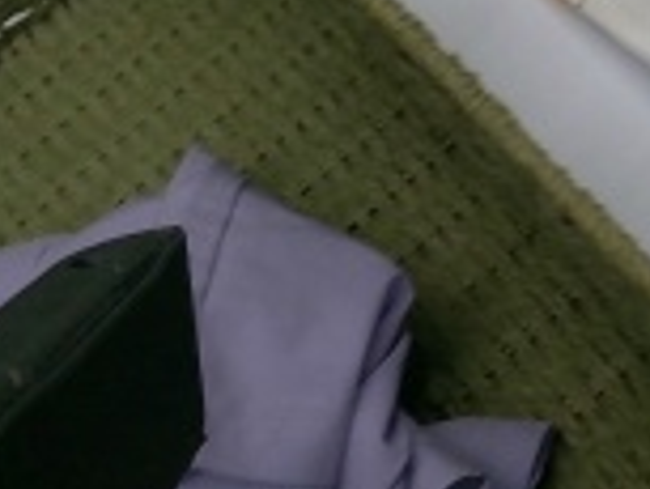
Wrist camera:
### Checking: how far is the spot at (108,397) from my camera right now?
Around 8.2 centimeters.

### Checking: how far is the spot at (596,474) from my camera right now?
Around 25.5 centimeters.

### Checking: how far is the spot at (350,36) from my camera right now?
Around 34.9 centimeters.

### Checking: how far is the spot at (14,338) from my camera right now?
Around 7.8 centimeters.

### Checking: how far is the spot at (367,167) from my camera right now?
Around 32.5 centimeters.

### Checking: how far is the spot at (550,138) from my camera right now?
Around 30.2 centimeters.

